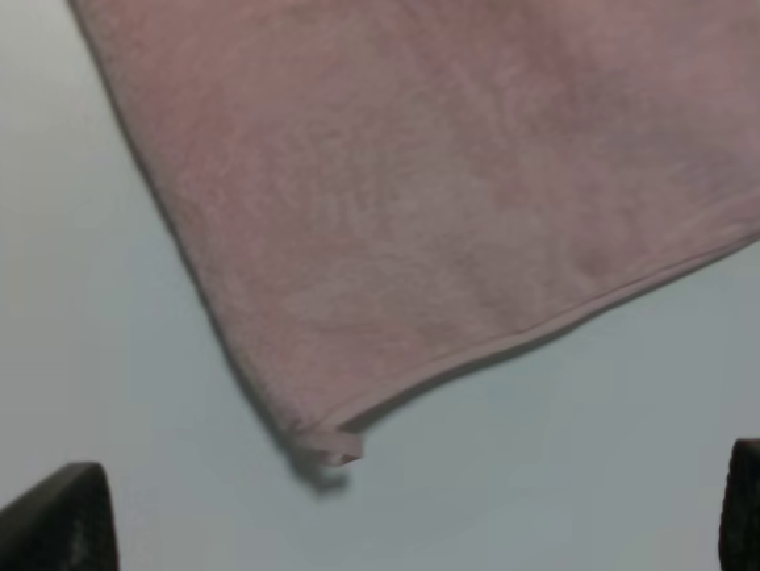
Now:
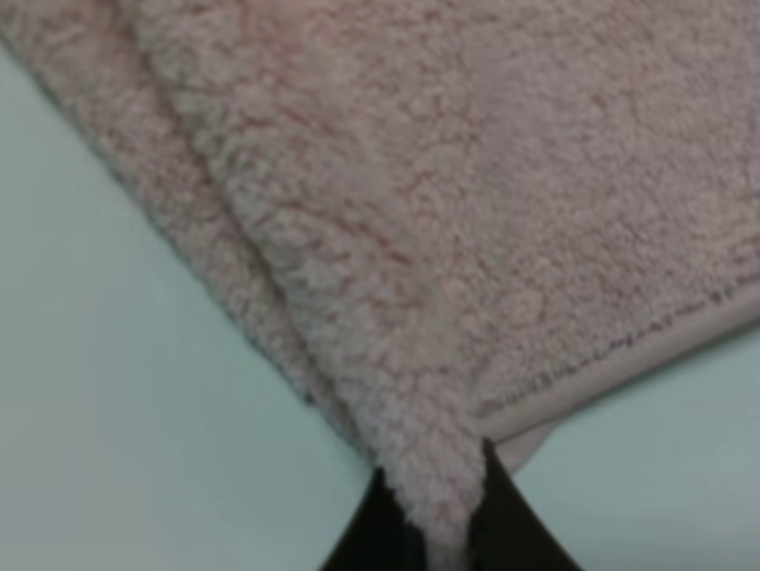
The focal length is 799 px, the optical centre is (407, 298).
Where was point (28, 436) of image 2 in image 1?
[187, 336]
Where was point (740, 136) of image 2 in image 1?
[445, 283]
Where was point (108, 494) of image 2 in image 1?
[210, 363]
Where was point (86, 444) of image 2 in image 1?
[206, 344]
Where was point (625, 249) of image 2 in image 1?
[402, 312]
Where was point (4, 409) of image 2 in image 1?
[181, 325]
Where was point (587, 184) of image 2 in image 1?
[392, 288]
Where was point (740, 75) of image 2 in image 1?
[447, 263]
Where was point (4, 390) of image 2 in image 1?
[183, 318]
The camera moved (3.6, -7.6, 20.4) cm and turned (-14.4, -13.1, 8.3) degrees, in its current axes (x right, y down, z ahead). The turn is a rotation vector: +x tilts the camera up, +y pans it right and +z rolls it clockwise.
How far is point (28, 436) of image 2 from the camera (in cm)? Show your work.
In image 1: (187, 336)
Lens distortion: small
With the camera's turn undone = (187, 336) rotated by (14.4, 13.1, -8.3) degrees = (366, 153)
Disparity in x = 366 - 28 = 338 px
Pixels from centre = 366 - 407 = -41 px
Depth = (focal length × move right - pixels from centre × move ahead) / disparity = (799 × 3.6 - (-41) × 20.4) / 338 = (2876.4 - (-836.4)) / 338 = 3712.8 / 338 = 11.0 cm
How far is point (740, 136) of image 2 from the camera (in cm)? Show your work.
In image 1: (445, 283)
Lens distortion: small
With the camera's turn undone = (445, 283) rotated by (14.4, 13.1, -8.3) degrees = (621, 52)
Disparity in x = 621 - 740 = -119 px
Pixels from centre = 621 - 407 = 214 px
Depth = (focal length × move right - pixels from centre × move ahead) / disparity = (799 × 3.6 - 214 × 20.4) / (-119) = (2876.4 - 4365.6) / (-119) = -1489.2 / (-119) = 12.5 cm
